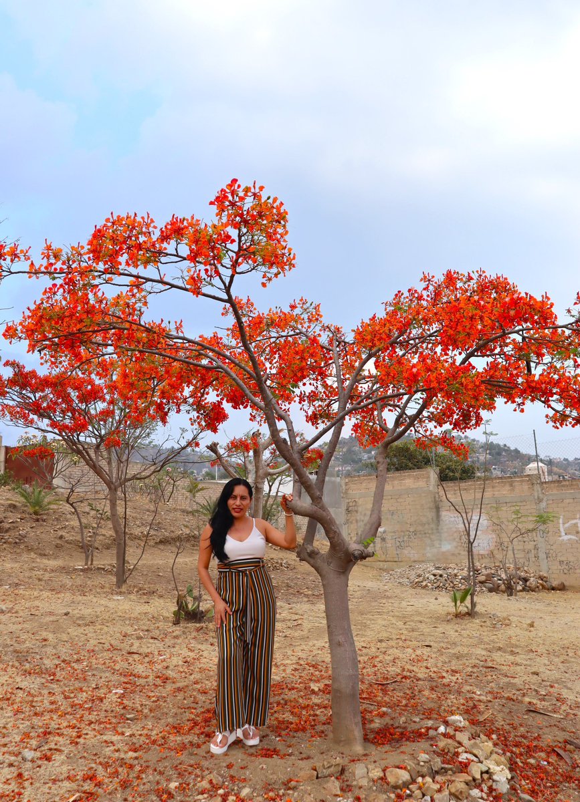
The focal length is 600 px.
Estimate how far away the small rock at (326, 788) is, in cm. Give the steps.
Edges: (316, 782), (339, 782)
Physical size ≈ 11.3 cm
Size in the image = 339 − 316 = 23 px
Distance from the camera = focal length × physical size / size in the image = 600 × 11.3 / 23 = 294.8 cm
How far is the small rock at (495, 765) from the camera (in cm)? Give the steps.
Edges: (492, 754), (507, 779)
Physical size ≈ 16.0 cm
Size in the image = √((507 − 492)² + (779 − 754)²) = 29 px
Distance from the camera = focal length × physical size / size in the image = 600 × 16.0 / 29 = 331.0 cm
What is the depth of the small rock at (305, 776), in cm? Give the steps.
Edges: (296, 778), (317, 774)
Physical size ≈ 11.1 cm
Size in the image = √((317 − 296)² + (778 − 774)²) = 21 px
Distance from the camera = focal length × physical size / size in the image = 600 × 11.1 / 21 = 317.1 cm
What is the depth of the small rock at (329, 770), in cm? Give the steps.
Edges: (315, 769), (343, 767)
Physical size ≈ 14.6 cm
Size in the image = √((343 − 315)² + (769 − 767)²) = 28 px
Distance from the camera = focal length × physical size / size in the image = 600 × 14.6 / 28 = 312.9 cm
